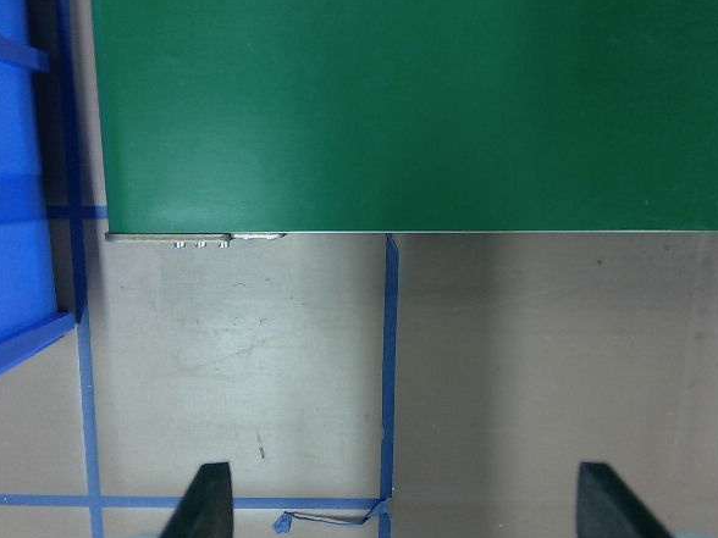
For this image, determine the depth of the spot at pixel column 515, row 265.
Looks like 43.7 centimeters.
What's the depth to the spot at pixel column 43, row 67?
Its depth is about 39.9 centimeters.
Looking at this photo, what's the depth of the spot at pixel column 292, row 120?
The camera is 35.4 centimeters from the spot at pixel column 292, row 120.
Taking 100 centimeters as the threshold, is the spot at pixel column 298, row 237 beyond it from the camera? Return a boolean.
False
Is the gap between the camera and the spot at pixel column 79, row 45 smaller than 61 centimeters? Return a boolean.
True
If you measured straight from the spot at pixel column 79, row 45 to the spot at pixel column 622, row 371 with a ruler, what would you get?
About 48.0 centimeters apart.
